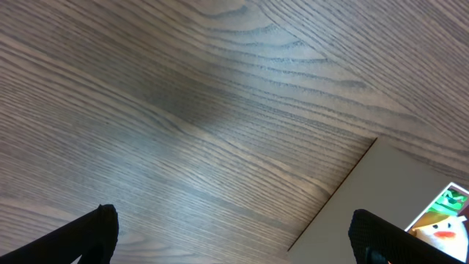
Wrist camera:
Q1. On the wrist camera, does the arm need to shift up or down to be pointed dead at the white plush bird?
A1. In the picture, down.

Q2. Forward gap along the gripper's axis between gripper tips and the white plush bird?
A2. About 13 cm, forward only.

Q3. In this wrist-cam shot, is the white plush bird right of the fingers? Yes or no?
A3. Yes

